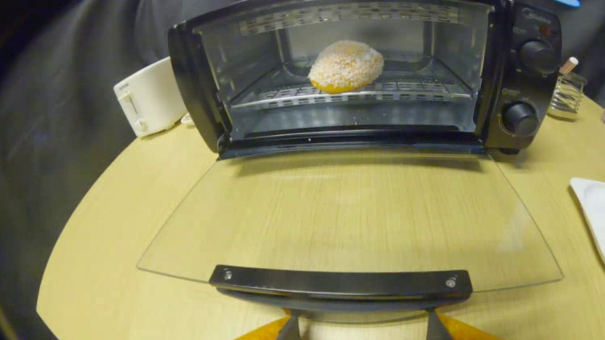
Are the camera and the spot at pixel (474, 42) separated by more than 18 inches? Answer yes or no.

no

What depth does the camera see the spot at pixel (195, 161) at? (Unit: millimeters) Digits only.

332

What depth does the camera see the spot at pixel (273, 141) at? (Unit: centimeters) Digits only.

27.1

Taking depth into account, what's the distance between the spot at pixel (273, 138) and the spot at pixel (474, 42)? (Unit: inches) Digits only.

9.0

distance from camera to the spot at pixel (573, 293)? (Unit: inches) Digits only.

3.7

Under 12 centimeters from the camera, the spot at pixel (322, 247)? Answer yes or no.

no

